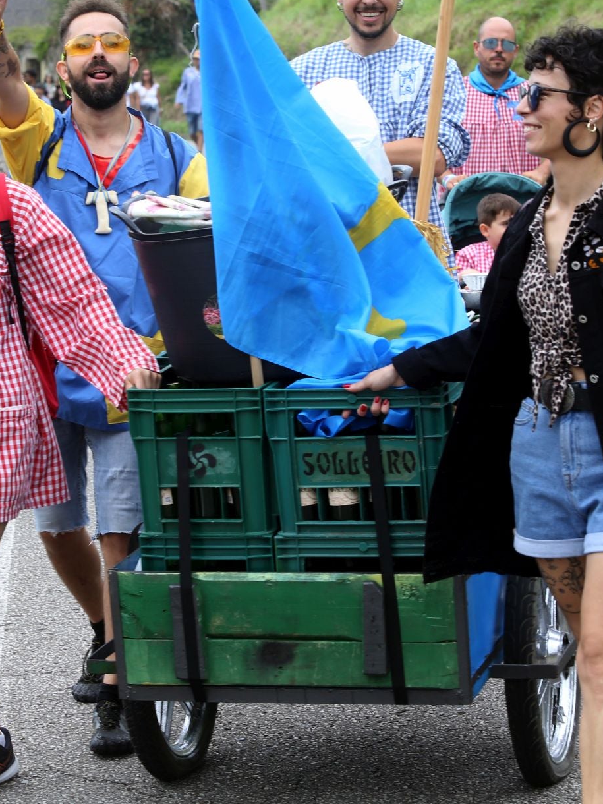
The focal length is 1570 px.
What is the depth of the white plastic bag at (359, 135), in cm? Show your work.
Opposite edges: (315, 85), (391, 181)
Physical size ~ 36.0 cm
Apparent size = sqrt((391 - 315)**2 + (181 - 85)**2) = 122 px
Distance from the camera = focal length * physical size / apparent size = 1570 * 36.0 / 122 = 463.3 cm
